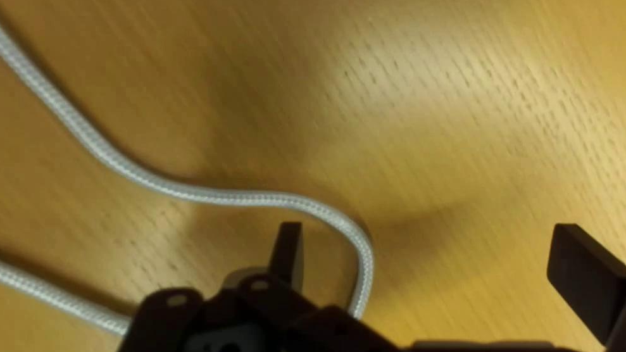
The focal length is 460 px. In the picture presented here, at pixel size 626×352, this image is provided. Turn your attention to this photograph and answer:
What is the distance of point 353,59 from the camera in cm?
17.8

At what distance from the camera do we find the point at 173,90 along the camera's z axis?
17.2 cm

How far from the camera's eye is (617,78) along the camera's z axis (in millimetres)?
197

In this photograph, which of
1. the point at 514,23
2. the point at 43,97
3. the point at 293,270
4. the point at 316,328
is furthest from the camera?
the point at 514,23

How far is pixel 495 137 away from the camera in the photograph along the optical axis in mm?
194

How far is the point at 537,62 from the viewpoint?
0.624ft

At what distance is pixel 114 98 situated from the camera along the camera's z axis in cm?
16.9

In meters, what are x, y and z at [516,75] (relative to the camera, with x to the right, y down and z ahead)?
(0.085, -0.042, 0.190)

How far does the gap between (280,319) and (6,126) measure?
0.416 feet

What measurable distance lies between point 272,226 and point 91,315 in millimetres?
74

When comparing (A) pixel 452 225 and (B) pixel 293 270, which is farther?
(A) pixel 452 225

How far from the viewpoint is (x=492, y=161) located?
0.644ft

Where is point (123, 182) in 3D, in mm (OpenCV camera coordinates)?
(-69, 2, 176)

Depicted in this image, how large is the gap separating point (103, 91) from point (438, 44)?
0.415 feet

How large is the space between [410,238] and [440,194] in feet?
0.07

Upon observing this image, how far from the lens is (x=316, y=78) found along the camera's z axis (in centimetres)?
17.8

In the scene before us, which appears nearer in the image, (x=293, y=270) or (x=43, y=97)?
(x=293, y=270)

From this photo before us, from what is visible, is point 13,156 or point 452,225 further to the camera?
point 452,225

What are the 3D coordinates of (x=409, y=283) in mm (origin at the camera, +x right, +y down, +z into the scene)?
(43, 48, 203)

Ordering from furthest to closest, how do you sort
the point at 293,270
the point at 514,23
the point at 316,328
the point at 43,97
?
1. the point at 514,23
2. the point at 43,97
3. the point at 293,270
4. the point at 316,328

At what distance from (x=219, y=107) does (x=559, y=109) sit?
14.4 centimetres

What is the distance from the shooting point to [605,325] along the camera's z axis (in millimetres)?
125
